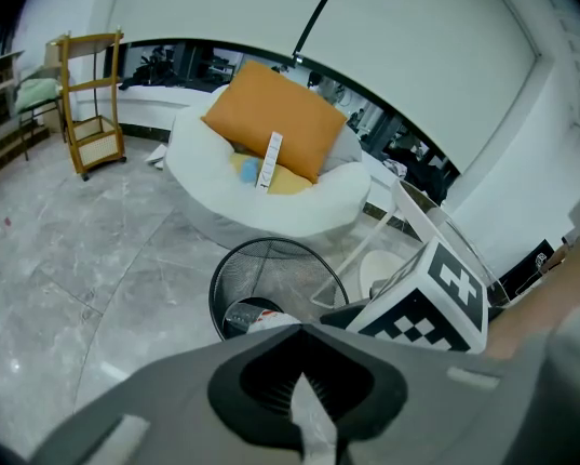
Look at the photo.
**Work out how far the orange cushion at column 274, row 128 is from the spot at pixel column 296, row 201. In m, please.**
0.294 m

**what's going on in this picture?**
a gripper is held over a mesh bin with some trash in it, in a room with a grey tiled floor, a rounded white seat with cushions, a wooden cart and a box with black and white marker patterns.

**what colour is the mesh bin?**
the mesh bin is black.

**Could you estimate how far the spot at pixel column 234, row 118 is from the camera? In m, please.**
0.529 m

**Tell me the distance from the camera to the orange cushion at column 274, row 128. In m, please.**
0.563 m

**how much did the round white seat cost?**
can't tell from the photo

